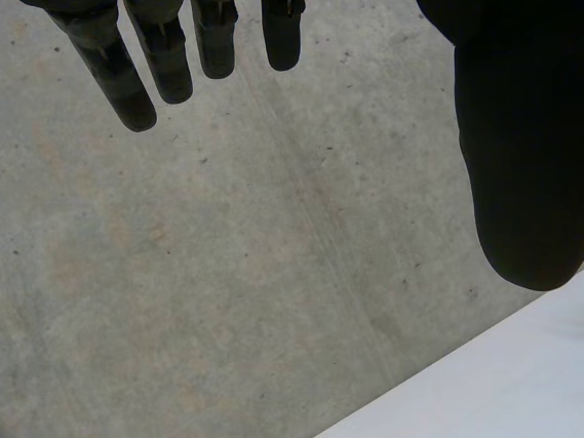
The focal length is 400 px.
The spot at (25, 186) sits 61.2 cm from the camera.
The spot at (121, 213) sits 63.6 cm from the camera.
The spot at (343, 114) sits 72.9 cm from the camera.
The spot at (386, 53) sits 75.9 cm from the camera.
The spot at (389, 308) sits 71.1 cm from the camera.
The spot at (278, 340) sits 66.6 cm from the camera.
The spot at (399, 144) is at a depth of 74.6 cm.
